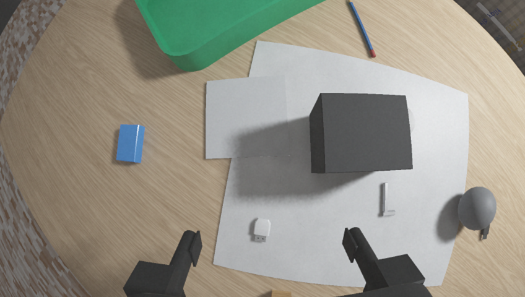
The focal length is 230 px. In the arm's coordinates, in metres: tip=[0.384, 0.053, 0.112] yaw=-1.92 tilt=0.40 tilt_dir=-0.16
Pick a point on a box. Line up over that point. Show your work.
Box: pixel (360, 133)
Where the gripper would land: (277, 203)
Error right in the image ≈ 0.081 m
Error up in the image ≈ 0.074 m
Image right, in the arm's axes = (cos(yaw), sin(yaw)) = (cos(-1.92), sin(-1.92)) = (-0.342, -0.940)
Image up, in the arm's axes = (-sin(yaw), cos(yaw)) = (0.940, -0.342)
Move = error right × image right + error up × image up = 0.081 × (-0.342, -0.940) + 0.074 × (0.940, -0.342) = (0.042, -0.101) m
Target = tip + move = (0.384, 0.053) + (0.042, -0.101) = (0.426, -0.048) m
Length of the move = √(0.042² + (-0.101)²) = 0.109 m
Lined up before moving (within 0.02 m)? 0.109 ≥ 0.02, so no
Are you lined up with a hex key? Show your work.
Hex key: pixel (386, 202)
Where the gripper would land: (277, 203)
Error right in the image ≈ 0.147 m
Error up in the image ≈ -0.005 m
Image right, in the arm's axes = (cos(yaw), sin(yaw)) = (cos(-1.92), sin(-1.92)) = (-0.342, -0.940)
Image up, in the arm's axes = (-sin(yaw), cos(yaw)) = (0.940, -0.342)
Move = error right × image right + error up × image up = 0.147 × (-0.342, -0.940) + (-0.005) × (0.940, -0.342) = (-0.055, -0.136) m
Target = tip + move = (0.384, 0.053) + (-0.055, -0.136) = (0.329, -0.083) m
Length of the move = √((-0.055)² + (-0.136)²) = 0.147 m
Lined up (within 0.02 m)? 0.147 ≥ 0.02, so no
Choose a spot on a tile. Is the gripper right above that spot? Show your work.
Tile: pixel (246, 117)
Where the gripper would land: (277, 203)
Error right in the image ≈ -0.038 m
Error up in the image ≈ 0.112 m
Image right, in the arm's axes = (cos(yaw), sin(yaw)) = (cos(-1.92), sin(-1.92)) = (-0.342, -0.940)
Image up, in the arm's axes = (-sin(yaw), cos(yaw)) = (0.940, -0.342)
Move = error right × image right + error up × image up = -0.038 × (-0.342, -0.940) + 0.112 × (0.940, -0.342) = (0.118, -0.003) m
Target = tip + move = (0.384, 0.053) + (0.118, -0.003) = (0.502, 0.050) m
Length of the move = √(0.118² + (-0.003)²) = 0.118 m
Lined up (within 0.02 m)? 0.118 ≥ 0.02, so no
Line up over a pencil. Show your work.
Pencil: pixel (362, 30)
Where the gripper would land: (277, 203)
Error right in the image ≈ 0.139 m
Error up in the image ≈ 0.252 m
Image right, in the arm's axes = (cos(yaw), sin(yaw)) = (cos(-1.92), sin(-1.92)) = (-0.342, -0.940)
Image up, in the arm's axes = (-sin(yaw), cos(yaw)) = (0.940, -0.342)
Move = error right × image right + error up × image up = 0.139 × (-0.342, -0.940) + 0.252 × (0.940, -0.342) = (0.189, -0.217) m
Target = tip + move = (0.384, 0.053) + (0.189, -0.217) = (0.573, -0.164) m
Length of the move = √(0.189² + (-0.217)²) = 0.288 m
Lined up before moving (within 0.02 m)? 0.288 ≥ 0.02, so no
